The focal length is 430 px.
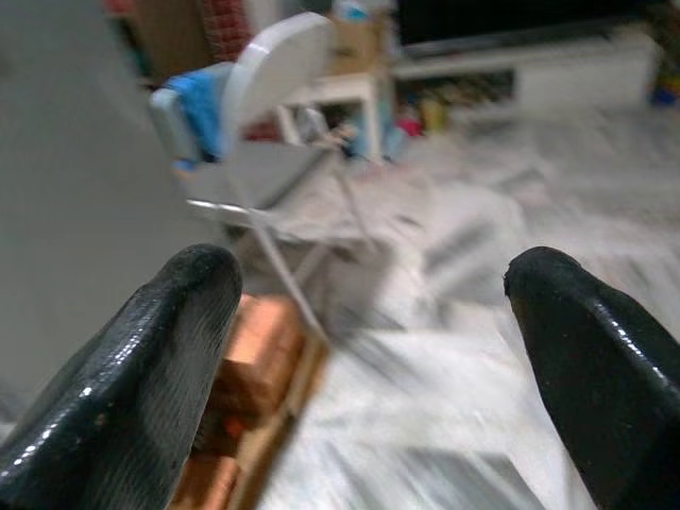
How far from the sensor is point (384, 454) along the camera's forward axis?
0.889 metres

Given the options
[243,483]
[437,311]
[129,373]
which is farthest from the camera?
[437,311]

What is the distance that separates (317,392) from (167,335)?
1030 mm

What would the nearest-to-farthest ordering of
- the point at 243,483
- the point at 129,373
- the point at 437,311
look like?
the point at 129,373, the point at 243,483, the point at 437,311

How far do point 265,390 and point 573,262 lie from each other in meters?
0.924

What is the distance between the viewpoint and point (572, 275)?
0.082m

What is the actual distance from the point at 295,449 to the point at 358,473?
0.491 ft

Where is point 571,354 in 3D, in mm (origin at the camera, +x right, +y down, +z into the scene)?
(41, 19, 77)

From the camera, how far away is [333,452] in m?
0.914

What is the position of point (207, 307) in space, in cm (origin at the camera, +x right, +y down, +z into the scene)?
(-2.6, 1.1, 8.2)

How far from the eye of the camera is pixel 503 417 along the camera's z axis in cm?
90.0

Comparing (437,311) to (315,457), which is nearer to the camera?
(315,457)

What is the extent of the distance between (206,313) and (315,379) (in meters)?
1.032

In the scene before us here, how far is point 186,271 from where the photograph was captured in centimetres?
8.1

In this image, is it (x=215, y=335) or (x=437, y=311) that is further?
(x=437, y=311)

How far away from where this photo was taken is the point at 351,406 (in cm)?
99.1

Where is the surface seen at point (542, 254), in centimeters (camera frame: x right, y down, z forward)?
(4.3, 0.1, 9.2)

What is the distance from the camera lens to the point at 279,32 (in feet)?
2.801

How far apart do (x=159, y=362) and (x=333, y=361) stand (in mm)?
1079

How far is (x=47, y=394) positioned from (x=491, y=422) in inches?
38.27

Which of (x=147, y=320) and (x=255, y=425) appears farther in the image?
(x=255, y=425)

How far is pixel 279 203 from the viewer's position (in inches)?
39.58

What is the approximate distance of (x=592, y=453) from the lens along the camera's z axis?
72 millimetres
